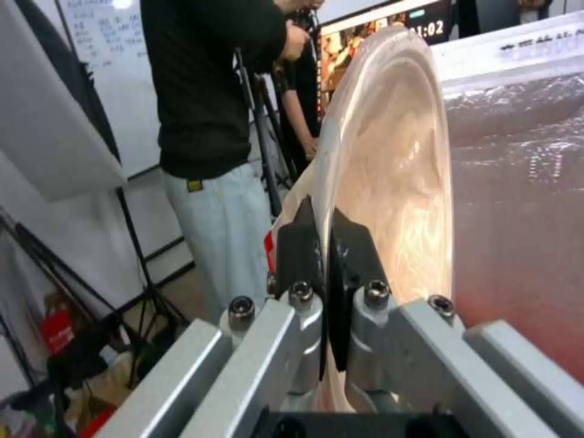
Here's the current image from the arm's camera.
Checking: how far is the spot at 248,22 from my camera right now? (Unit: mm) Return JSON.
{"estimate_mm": 804}

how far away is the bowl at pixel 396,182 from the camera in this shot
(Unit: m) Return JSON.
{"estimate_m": 0.194}

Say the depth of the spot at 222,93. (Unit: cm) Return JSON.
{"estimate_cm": 90.7}

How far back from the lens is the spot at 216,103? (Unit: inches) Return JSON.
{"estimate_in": 35.5}

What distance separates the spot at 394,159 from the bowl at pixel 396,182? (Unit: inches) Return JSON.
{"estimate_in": 0.5}

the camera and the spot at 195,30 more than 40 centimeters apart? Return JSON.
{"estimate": true}

